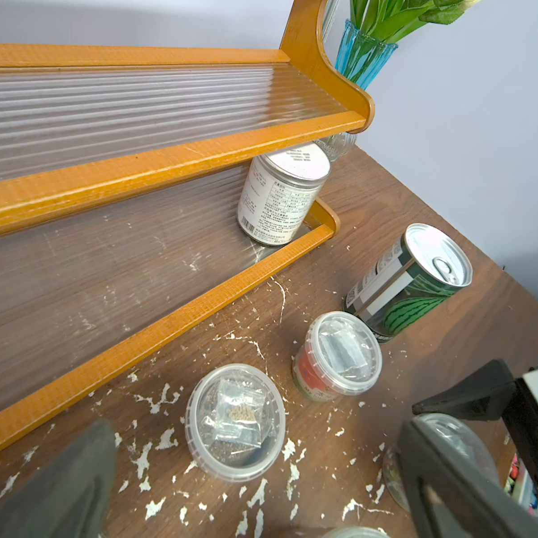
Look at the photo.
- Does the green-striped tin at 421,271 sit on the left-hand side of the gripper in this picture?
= no
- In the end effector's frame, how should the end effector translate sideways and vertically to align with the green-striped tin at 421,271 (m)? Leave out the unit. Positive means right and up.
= 0.156, -0.044
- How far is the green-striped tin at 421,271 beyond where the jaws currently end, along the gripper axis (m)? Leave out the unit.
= 0.186
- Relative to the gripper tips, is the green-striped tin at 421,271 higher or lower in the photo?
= higher
